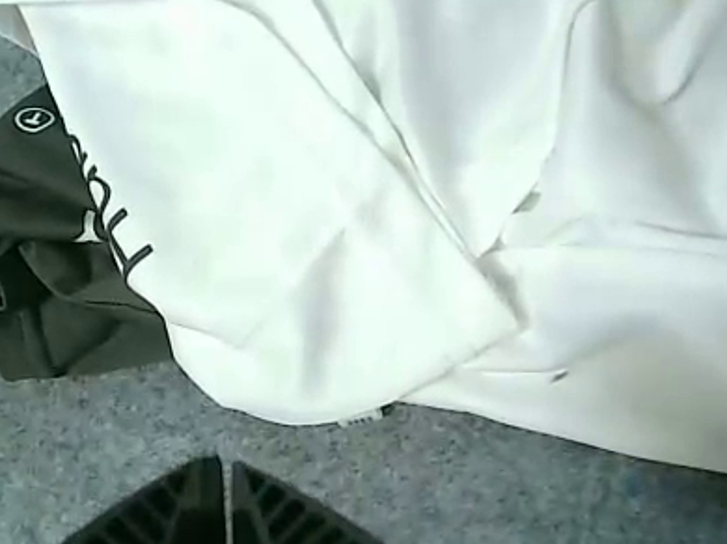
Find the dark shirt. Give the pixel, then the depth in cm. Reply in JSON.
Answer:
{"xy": [17, 244], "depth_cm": 25.4}

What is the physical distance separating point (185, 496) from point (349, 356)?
0.343 ft

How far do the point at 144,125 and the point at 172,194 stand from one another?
23 mm

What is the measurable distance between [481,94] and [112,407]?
0.150 m

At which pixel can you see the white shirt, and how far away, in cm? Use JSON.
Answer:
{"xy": [463, 133], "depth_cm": 22.1}

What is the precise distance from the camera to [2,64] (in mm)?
328

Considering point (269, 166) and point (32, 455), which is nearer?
point (269, 166)

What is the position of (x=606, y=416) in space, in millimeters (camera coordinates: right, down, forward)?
(57, 35, 205)

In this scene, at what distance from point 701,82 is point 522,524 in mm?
114

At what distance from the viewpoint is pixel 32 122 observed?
25.1cm

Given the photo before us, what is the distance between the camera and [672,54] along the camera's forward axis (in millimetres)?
208

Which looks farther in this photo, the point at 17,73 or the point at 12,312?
the point at 17,73

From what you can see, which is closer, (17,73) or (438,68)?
(438,68)

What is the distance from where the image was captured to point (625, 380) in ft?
0.650

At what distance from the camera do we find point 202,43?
0.238m

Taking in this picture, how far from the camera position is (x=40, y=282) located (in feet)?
0.839

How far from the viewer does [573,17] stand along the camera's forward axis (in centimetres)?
20.8

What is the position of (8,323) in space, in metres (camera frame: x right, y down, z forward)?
(-0.112, 0.016, 0.255)

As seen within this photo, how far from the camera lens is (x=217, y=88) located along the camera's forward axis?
0.765ft
